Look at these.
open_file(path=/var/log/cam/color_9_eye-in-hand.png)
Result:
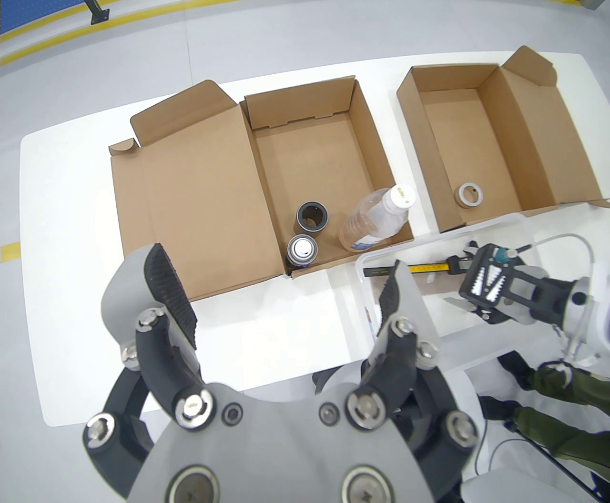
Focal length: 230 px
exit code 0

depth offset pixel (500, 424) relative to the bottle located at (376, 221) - 75.9 cm
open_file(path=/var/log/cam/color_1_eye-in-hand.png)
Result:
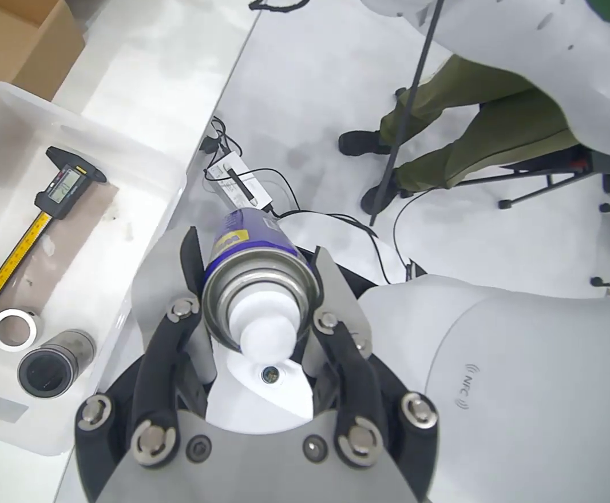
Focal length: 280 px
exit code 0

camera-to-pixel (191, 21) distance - 34.6 cm
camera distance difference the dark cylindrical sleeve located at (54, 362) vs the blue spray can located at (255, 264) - 12.2 cm
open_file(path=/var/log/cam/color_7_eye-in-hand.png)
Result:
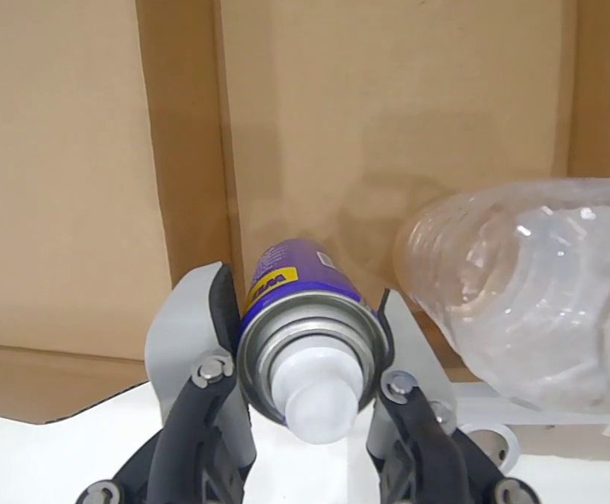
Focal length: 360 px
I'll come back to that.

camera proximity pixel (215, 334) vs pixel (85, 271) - pixel (215, 334)
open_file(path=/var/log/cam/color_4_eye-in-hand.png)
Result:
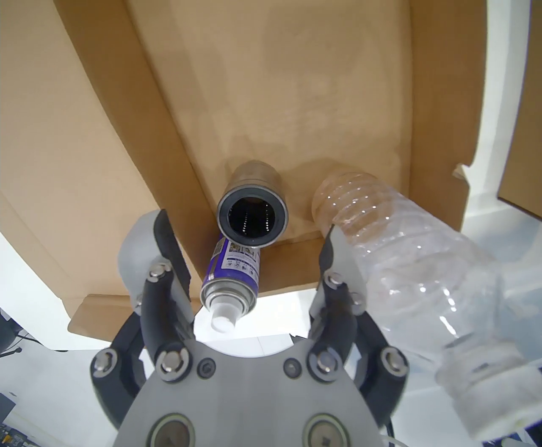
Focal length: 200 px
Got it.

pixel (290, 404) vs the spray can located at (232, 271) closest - pixel (290, 404)
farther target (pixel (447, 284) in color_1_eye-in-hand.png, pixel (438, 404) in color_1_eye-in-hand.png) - pixel (447, 284) in color_1_eye-in-hand.png
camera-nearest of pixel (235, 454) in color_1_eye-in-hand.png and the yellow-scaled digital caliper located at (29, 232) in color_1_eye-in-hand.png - pixel (235, 454) in color_1_eye-in-hand.png
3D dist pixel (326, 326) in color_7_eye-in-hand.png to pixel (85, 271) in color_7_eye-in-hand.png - 14.2 cm
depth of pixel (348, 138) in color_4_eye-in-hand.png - 18.1 cm
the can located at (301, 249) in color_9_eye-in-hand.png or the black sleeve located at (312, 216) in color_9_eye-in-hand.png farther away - the black sleeve
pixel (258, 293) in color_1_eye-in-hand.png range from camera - 9.3 cm
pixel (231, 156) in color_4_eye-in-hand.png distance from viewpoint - 19.4 cm
